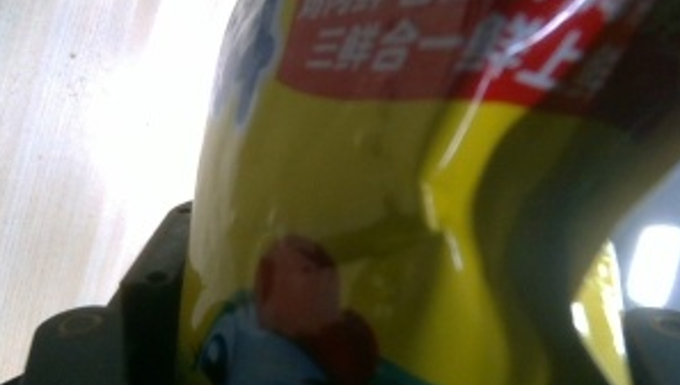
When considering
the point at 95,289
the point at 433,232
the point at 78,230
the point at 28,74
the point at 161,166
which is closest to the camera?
the point at 433,232

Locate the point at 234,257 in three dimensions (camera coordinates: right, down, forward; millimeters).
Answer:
(-14, 9, 64)

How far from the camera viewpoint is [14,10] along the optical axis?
147mm

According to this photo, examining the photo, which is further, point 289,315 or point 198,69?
point 198,69

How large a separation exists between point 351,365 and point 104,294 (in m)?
0.21

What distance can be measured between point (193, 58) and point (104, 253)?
0.11 metres

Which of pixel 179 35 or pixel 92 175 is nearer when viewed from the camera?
pixel 92 175

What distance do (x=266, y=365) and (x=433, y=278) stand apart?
2.3 centimetres

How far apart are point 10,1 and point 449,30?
15.3cm

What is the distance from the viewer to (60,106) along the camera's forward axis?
0.17 metres

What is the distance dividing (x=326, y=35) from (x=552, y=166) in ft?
0.10

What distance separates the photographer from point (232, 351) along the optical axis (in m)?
0.06

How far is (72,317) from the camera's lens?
71 millimetres

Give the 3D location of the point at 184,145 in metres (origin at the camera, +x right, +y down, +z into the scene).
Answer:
(-0.088, -0.026, 0.274)

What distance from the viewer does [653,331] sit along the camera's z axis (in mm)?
74

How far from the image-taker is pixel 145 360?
0.08 m

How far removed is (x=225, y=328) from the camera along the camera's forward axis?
0.06m

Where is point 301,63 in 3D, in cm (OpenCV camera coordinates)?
(-0.5, -1.6, 6.0)

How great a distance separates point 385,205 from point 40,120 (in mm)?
161

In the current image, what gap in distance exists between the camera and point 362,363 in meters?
0.05

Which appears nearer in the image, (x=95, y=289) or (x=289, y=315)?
(x=289, y=315)

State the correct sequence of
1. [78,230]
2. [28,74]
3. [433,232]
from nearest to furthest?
[433,232], [28,74], [78,230]

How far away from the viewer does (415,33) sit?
0.05 m
